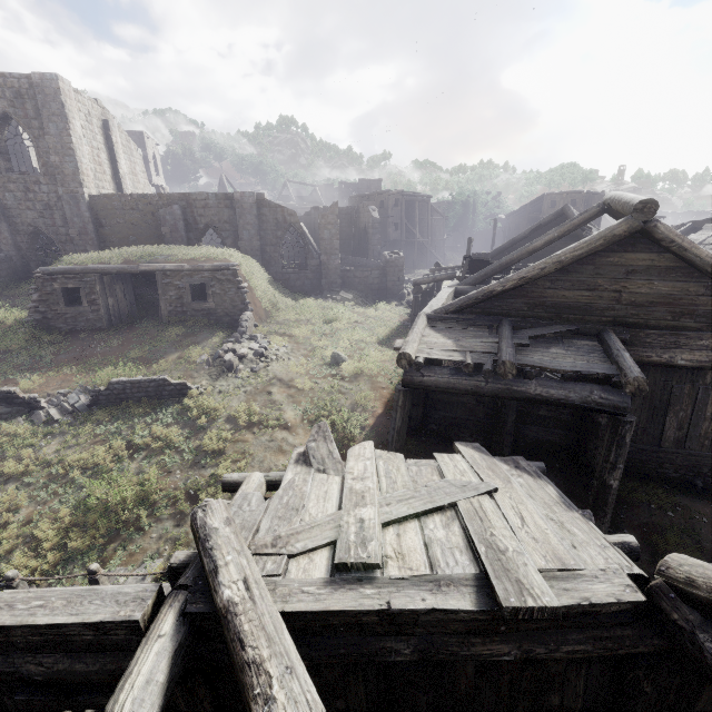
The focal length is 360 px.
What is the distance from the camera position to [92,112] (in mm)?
23266

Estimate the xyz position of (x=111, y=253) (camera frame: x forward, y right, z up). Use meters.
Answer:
(16.97, -11.64, 4.91)

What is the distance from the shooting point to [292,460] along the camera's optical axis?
6.33m

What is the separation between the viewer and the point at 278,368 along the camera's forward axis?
13805mm

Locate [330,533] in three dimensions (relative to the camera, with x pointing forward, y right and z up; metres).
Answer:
(4.17, -0.29, -2.08)

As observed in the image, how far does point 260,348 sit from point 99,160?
67.9 ft

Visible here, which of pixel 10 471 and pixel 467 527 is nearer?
pixel 467 527

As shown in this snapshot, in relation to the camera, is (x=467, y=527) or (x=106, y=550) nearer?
(x=467, y=527)

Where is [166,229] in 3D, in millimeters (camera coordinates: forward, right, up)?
(22703, -12097, 8053)

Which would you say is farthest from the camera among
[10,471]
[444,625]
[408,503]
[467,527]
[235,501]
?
[10,471]

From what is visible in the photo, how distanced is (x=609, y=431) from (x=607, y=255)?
3.95 metres

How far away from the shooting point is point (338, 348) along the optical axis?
1577 cm

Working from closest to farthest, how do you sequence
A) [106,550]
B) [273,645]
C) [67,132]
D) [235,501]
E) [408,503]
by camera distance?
[273,645]
[408,503]
[235,501]
[106,550]
[67,132]

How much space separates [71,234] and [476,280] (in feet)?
79.1

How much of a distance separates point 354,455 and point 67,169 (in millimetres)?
25678

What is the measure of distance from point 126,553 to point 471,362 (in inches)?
341

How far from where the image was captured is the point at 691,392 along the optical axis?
27.2 feet

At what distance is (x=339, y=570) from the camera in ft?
12.0

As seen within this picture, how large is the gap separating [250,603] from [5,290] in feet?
88.8

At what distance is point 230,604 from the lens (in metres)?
3.00

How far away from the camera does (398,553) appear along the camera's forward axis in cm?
389

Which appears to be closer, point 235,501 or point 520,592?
point 520,592

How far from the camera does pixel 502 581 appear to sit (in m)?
3.30
